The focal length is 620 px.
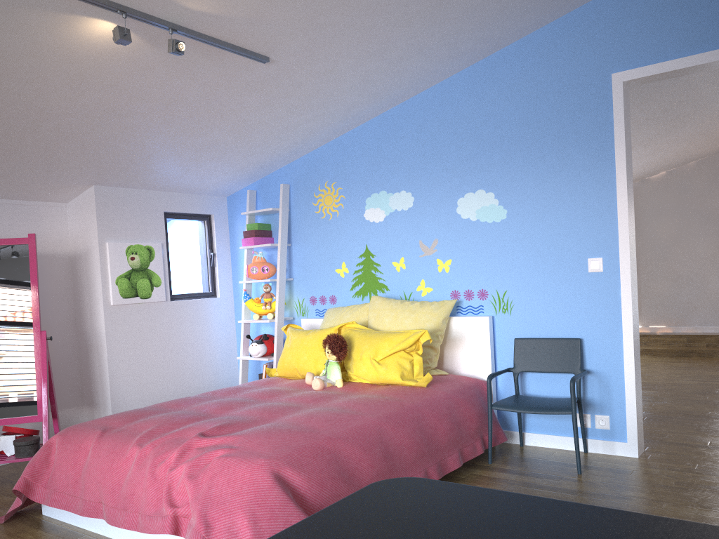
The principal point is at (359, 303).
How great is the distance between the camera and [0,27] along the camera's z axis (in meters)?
2.47

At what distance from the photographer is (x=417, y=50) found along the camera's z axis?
3.53 metres

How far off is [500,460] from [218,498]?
1.87 m

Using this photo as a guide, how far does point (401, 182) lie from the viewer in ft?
13.9

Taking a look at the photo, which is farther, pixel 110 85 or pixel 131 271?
pixel 131 271

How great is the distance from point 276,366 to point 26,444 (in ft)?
5.63

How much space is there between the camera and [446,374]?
3838 millimetres

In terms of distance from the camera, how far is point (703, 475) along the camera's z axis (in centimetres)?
312

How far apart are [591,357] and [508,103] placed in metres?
1.60

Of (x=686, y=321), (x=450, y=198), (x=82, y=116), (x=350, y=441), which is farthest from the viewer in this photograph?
(x=686, y=321)

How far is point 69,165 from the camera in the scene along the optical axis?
3892 mm

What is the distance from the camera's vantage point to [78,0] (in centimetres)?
240

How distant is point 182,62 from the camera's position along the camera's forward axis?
10.00ft

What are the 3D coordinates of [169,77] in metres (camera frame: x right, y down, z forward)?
(-0.96, -1.15, 3.15)

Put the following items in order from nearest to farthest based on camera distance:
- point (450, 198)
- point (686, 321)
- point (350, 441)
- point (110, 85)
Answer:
point (350, 441)
point (110, 85)
point (450, 198)
point (686, 321)

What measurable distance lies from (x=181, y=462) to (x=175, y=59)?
1.89 metres

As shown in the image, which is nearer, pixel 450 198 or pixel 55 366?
pixel 450 198

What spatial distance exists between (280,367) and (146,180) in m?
1.68

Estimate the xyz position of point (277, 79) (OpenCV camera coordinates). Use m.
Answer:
(-0.45, -1.25, 3.46)

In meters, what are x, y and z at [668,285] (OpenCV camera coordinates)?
(4.60, -0.27, 9.24)

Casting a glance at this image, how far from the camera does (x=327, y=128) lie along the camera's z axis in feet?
14.2

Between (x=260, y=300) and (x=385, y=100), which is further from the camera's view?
(x=260, y=300)

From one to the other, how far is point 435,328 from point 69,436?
2.12 metres
